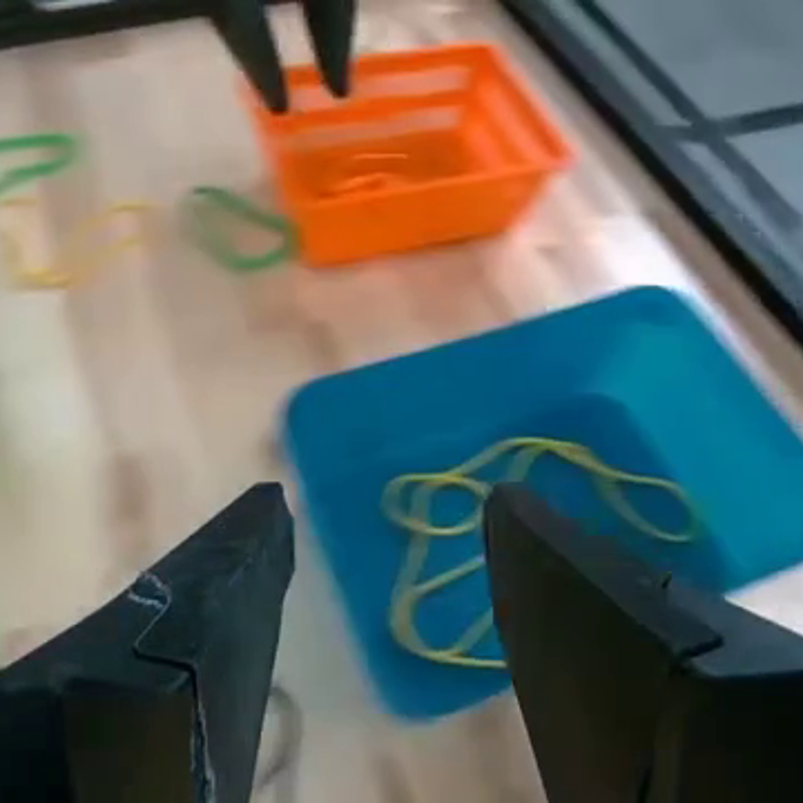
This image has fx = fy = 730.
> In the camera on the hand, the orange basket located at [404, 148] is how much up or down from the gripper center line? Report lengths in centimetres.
4.1 cm up
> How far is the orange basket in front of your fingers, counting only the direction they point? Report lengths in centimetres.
37.8 cm
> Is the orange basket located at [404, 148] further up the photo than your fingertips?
yes
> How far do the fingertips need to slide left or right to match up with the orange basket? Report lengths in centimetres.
3.5 cm to the right
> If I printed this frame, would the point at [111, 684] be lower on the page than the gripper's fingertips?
yes
